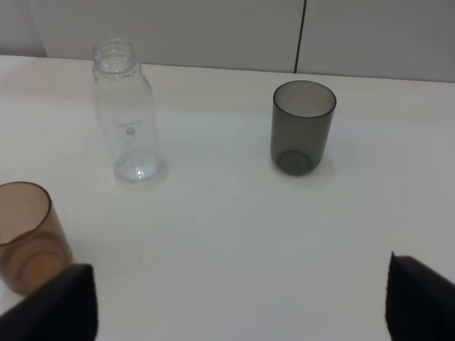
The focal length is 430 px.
What's the real length of the grey cup, longest dimension in m? Roughly is fine.
about 0.12m

Width across the bottle, please. Give it in m. Roughly is fine.
about 0.06m

width of the grey cup in m? Roughly is fine.
about 0.06m

Please tell me the depth of the grey cup as seen from the camera. Give it in m. Roughly is fine.
about 0.48m

Estimate the distance between the camera and the bottle. Give it in m. Roughly is fine.
about 0.44m

